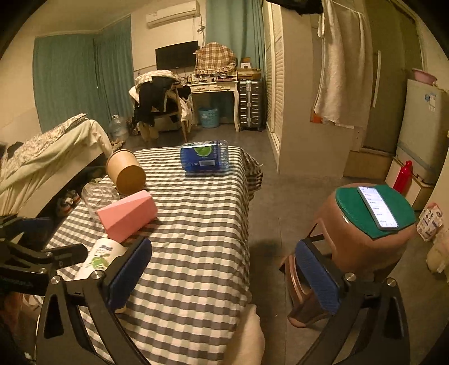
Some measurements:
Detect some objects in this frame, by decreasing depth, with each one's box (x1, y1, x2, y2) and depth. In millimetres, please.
- blue plastic bucket: [198, 108, 219, 128]; 2398 mm
- clear plastic container: [111, 115, 129, 142]; 2318 mm
- silver suitcase: [239, 80, 265, 130]; 2127 mm
- brown plastic stool: [280, 253, 331, 328]; 419 mm
- blue plastic bottle: [180, 140, 230, 172]; 377 mm
- clear plastic container: [81, 182, 120, 221]; 339 mm
- brown paper cup: [106, 149, 146, 195]; 311 mm
- pink box: [97, 190, 157, 243]; 219 mm

